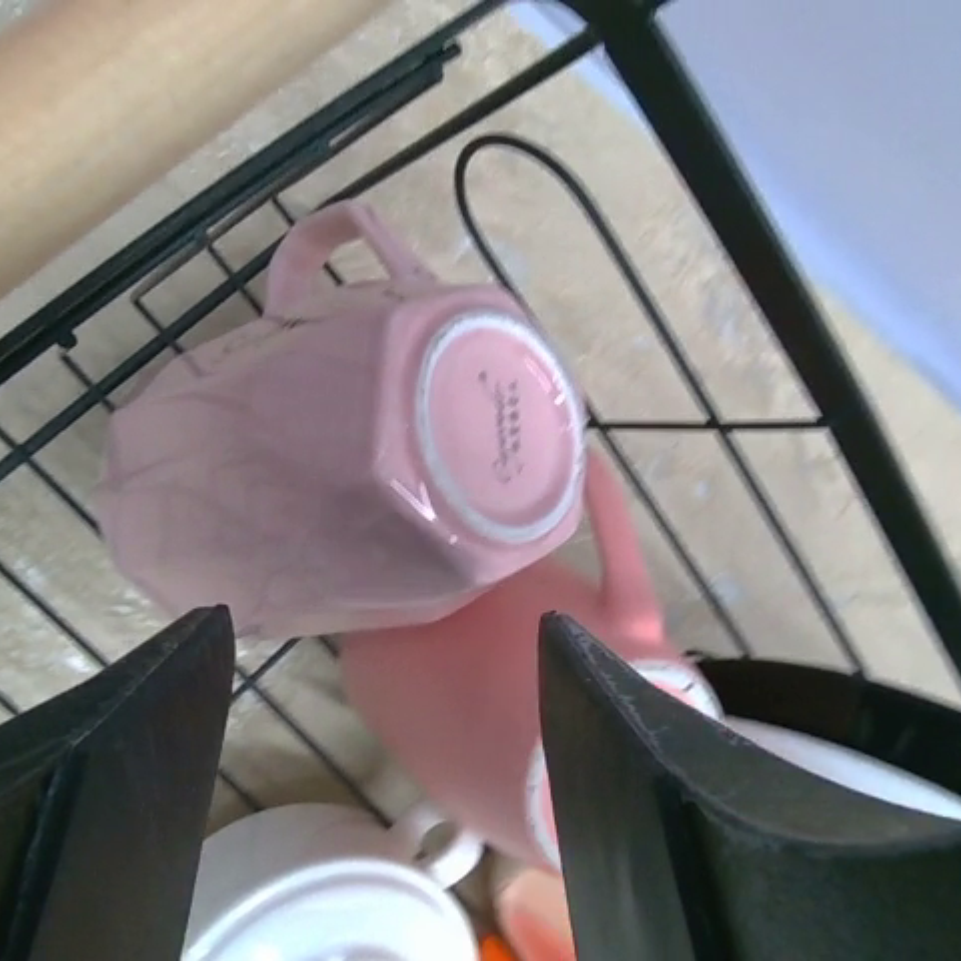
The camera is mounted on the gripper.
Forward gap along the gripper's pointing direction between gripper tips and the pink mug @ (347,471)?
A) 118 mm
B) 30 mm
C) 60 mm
B

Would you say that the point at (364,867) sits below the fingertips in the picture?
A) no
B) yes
B

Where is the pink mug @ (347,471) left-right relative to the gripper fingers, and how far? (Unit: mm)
8 mm to the left

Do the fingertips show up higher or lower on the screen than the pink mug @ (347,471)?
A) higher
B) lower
B

